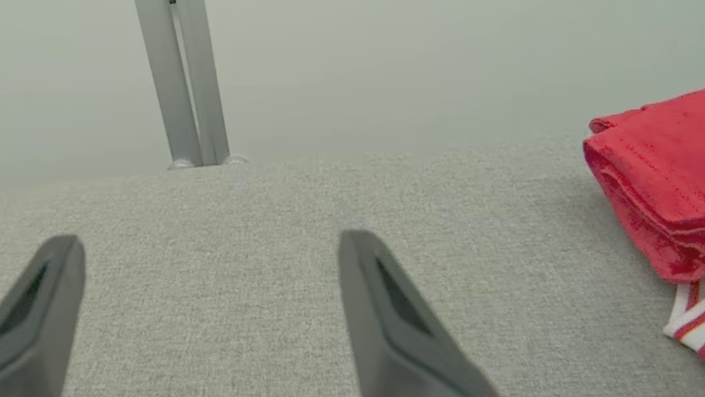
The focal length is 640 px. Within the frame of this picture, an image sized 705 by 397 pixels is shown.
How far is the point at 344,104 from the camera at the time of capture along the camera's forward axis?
29.70 inches

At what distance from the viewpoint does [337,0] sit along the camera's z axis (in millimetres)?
696

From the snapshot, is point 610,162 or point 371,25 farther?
point 371,25

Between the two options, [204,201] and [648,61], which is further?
[648,61]

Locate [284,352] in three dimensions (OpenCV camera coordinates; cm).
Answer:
(-2.9, 6.7, 28.1)

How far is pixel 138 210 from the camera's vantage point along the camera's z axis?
1.334ft

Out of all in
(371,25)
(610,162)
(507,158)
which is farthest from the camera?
(371,25)

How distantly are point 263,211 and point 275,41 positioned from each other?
1.214 ft

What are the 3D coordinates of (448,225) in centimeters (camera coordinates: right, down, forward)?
(4.9, 1.5, 36.6)

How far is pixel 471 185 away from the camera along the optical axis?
408 millimetres

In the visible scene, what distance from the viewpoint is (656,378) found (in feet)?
0.885

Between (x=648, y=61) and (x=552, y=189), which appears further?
(x=648, y=61)

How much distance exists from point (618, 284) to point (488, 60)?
0.461 metres

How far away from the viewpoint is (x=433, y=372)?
0.083 metres

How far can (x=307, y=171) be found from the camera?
17.55 inches

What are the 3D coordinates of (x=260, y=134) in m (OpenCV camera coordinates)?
(-0.108, -0.077, 0.767)

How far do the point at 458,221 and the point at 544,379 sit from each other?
0.116m

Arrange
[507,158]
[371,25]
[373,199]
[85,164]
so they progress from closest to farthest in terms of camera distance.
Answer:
[373,199]
[507,158]
[371,25]
[85,164]

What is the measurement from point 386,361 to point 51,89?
75.2 cm

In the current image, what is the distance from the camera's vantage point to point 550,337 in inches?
11.32

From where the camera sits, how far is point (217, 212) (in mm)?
395

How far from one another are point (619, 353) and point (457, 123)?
0.514m

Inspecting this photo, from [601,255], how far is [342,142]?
465 mm
